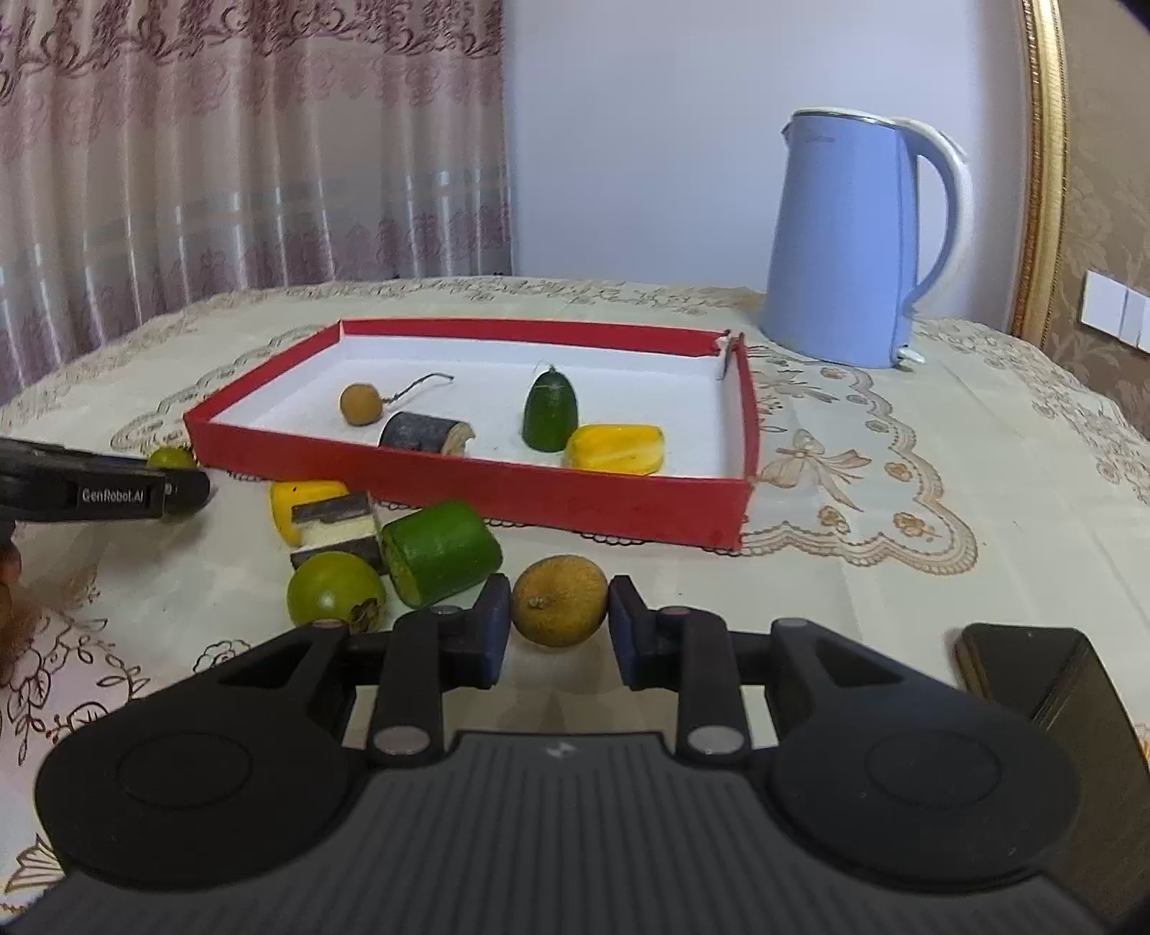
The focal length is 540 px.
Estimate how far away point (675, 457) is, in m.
0.283
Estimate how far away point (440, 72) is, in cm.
107.5
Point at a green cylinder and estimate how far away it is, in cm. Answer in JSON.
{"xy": [440, 551], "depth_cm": 18.4}
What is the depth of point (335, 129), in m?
0.930
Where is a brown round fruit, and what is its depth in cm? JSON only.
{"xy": [559, 601], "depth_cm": 13.2}
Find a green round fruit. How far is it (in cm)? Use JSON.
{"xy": [335, 594], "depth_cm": 16.0}
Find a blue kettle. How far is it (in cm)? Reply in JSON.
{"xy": [856, 244], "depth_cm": 38.4}
